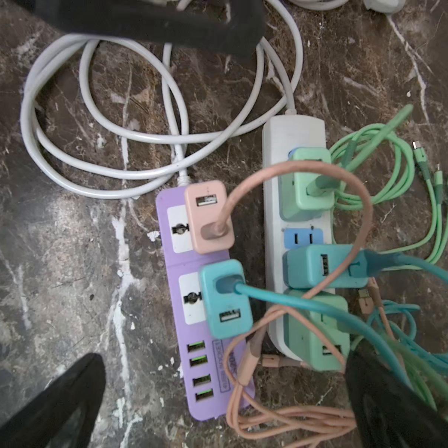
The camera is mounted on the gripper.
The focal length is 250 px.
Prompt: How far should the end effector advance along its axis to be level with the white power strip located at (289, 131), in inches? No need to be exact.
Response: 6 in.

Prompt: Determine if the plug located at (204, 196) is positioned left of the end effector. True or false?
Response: True.

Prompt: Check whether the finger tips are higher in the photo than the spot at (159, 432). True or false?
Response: True.

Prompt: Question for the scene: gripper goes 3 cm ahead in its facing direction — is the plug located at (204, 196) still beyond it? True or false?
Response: True.

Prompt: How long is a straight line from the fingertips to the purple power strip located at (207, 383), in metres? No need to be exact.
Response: 0.10 m.

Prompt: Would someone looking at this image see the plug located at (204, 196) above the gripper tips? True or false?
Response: True.

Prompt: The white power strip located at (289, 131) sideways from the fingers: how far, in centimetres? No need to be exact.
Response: Right by 6 cm.

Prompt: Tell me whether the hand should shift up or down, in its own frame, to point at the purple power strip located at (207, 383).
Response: Down.

